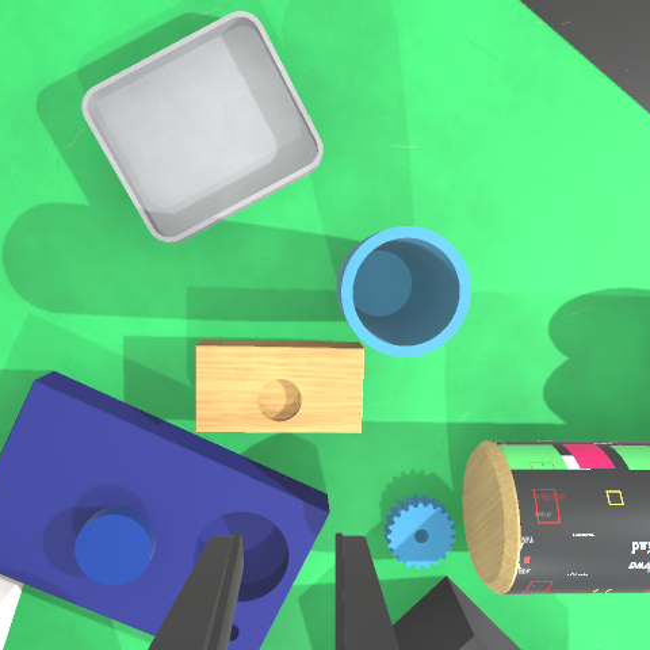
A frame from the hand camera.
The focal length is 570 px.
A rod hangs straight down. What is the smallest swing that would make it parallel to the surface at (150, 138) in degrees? 90
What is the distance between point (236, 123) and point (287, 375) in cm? 11.8
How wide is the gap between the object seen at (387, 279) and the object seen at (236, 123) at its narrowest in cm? 4.0
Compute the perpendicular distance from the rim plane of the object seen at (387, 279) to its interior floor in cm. 6.7
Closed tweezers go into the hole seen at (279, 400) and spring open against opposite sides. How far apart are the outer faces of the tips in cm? 2.0
